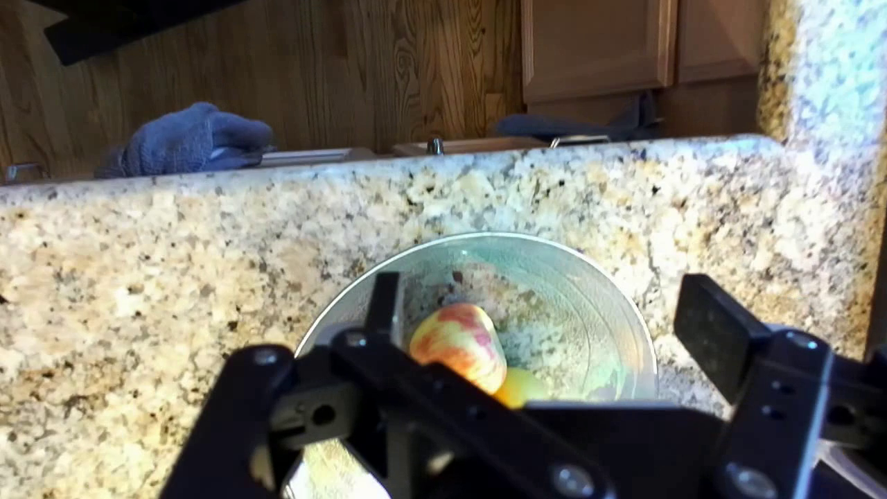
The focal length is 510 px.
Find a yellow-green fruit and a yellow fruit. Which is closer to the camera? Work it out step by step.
Yellow-green fruit: at (522, 389), depth ≈ 42.9 cm
Yellow fruit: at (454, 340), depth ≈ 38.5 cm
Compare the depths: 38.5 < 42.9
Closer to the camera: yellow fruit
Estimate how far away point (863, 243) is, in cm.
53.8
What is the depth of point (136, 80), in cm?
117.3
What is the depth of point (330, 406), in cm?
11.5
